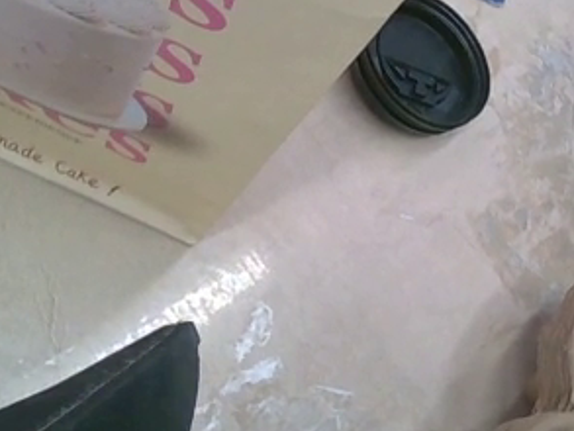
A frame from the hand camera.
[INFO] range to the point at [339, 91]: 46.6 cm
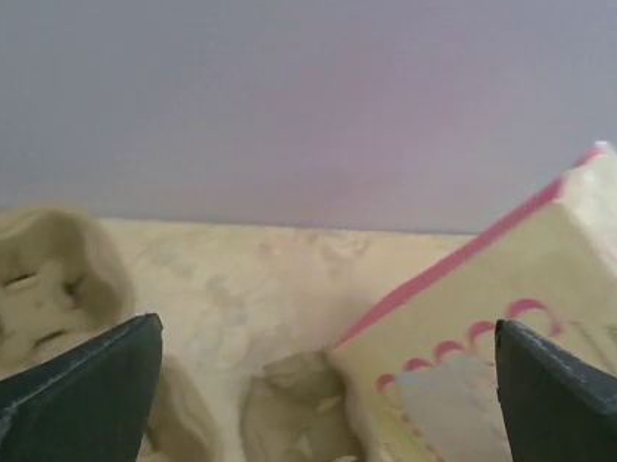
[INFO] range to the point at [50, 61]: 33.9 cm
